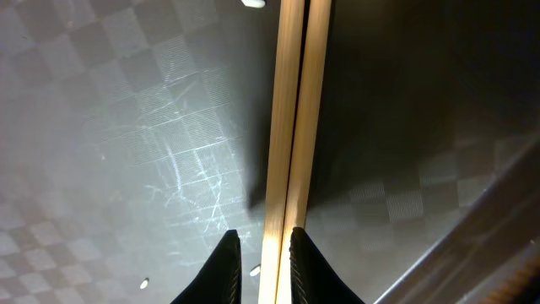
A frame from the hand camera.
### Distance of the wooden stick near (291, 13) from the gripper fingertips?
about 77 millimetres

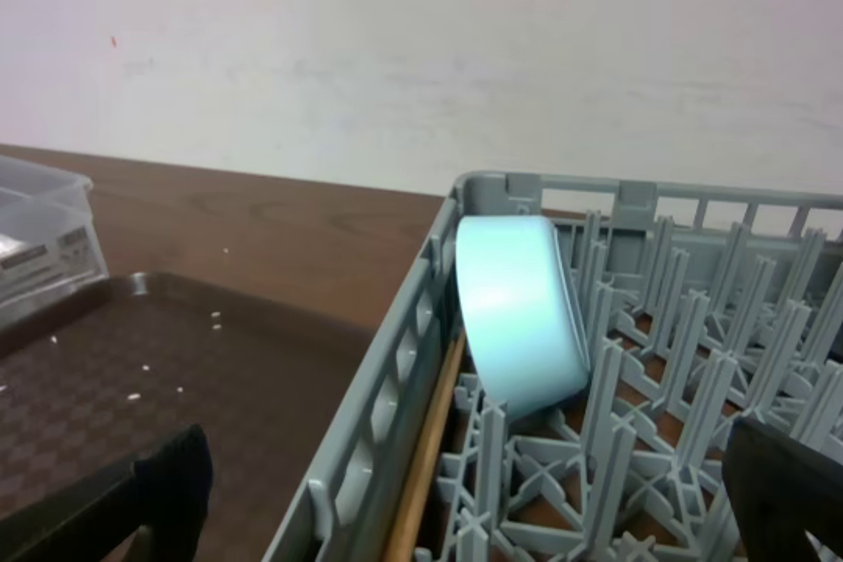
### Distance of the wooden stick from the gripper fingertips?
about 188 millimetres

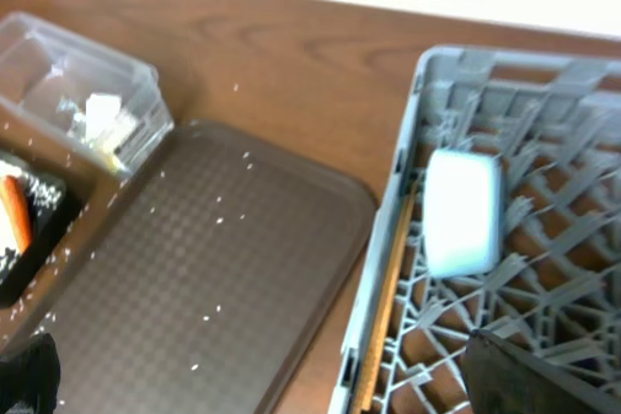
### Distance of the wooden stick near (369, 370) from the gripper fingertips?
about 302 millimetres

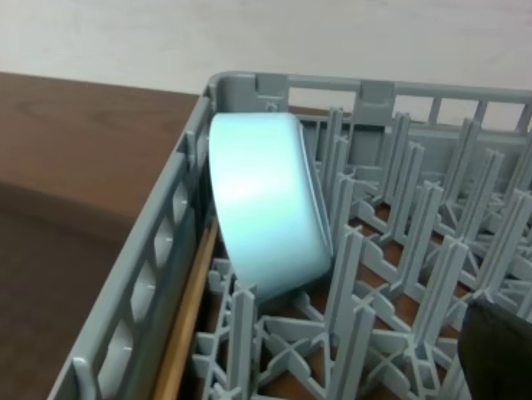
### Distance of the wooden stick from the gripper fingertips?
about 193 millimetres

